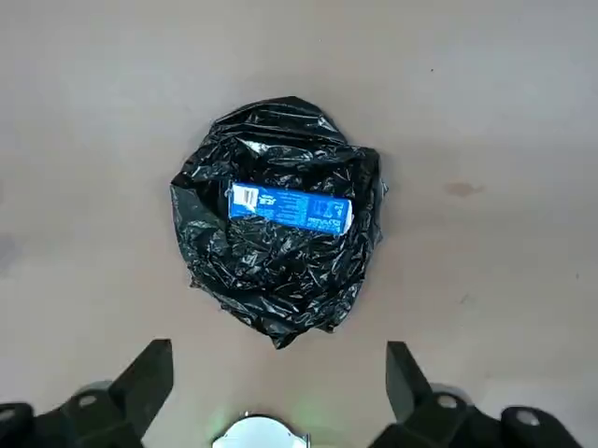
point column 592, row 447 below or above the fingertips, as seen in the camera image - Below
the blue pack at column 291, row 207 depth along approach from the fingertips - 388 millimetres
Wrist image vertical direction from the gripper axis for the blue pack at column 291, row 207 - Up
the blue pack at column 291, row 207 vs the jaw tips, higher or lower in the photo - Higher
